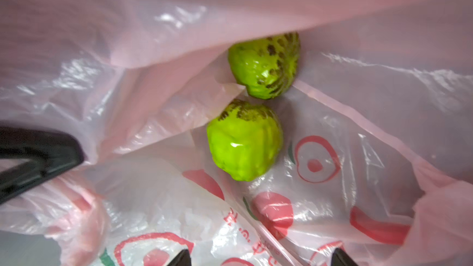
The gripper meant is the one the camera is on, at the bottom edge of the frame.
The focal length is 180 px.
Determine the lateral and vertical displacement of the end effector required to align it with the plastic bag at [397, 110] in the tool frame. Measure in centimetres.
13.8 cm right / 4.4 cm up

